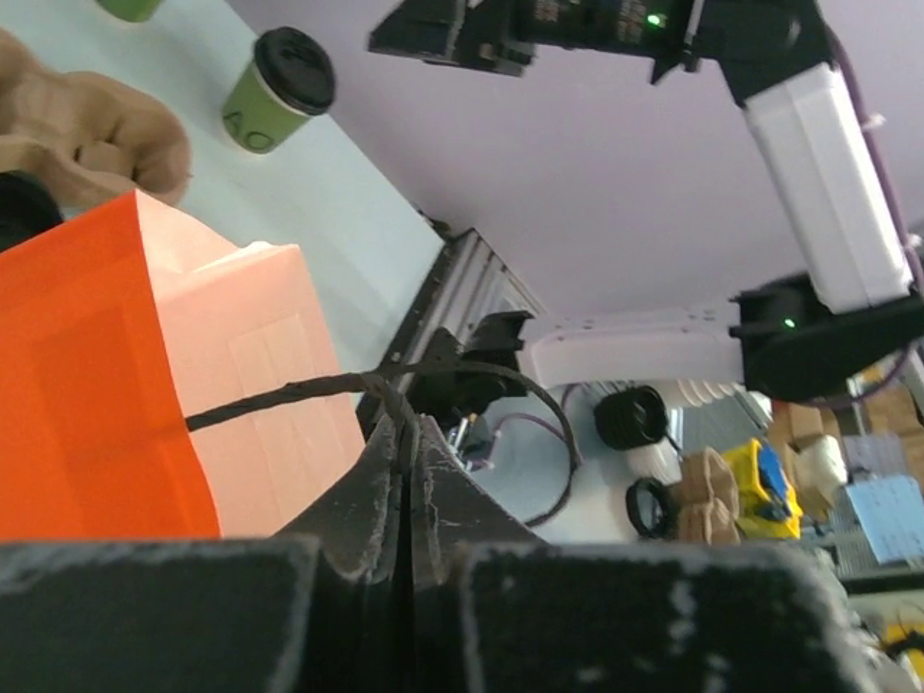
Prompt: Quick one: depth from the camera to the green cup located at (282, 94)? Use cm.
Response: About 57.4 cm

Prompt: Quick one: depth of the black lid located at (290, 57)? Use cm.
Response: About 58.4 cm

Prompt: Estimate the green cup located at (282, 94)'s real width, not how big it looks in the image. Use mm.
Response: About 80 mm

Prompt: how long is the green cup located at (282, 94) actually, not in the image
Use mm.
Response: About 125 mm

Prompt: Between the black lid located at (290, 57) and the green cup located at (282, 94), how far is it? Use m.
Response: About 0.041 m

